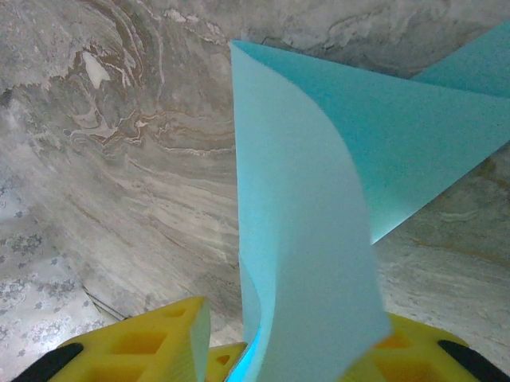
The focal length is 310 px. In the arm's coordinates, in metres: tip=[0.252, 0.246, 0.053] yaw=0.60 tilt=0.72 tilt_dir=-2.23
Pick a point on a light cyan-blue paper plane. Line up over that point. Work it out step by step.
Light cyan-blue paper plane: at (317, 122)
Going straight down, the gripper lands at: (325, 236)
Offset right in the image ~ -0.005 m
Offset up in the image ~ 0.047 m
Image right, in the arm's axes = (cos(yaw), sin(yaw)) = (cos(0.60), sin(0.60)) = (0.825, 0.565)
Image up, in the arm's axes = (-sin(yaw), cos(yaw)) = (-0.565, 0.825)
Move = offset right * image right + offset up * image up = -0.005 * (0.825, 0.565) + 0.047 * (-0.565, 0.825) = (-0.031, 0.036) m
New position = tip + move = (0.252, 0.246) + (-0.031, 0.036) = (0.221, 0.282) m
Distance to move = sqrt((-0.031)**2 + 0.036**2) = 0.048 m
Lined up already (within 0.02 m)? 0.048 >= 0.02, so no
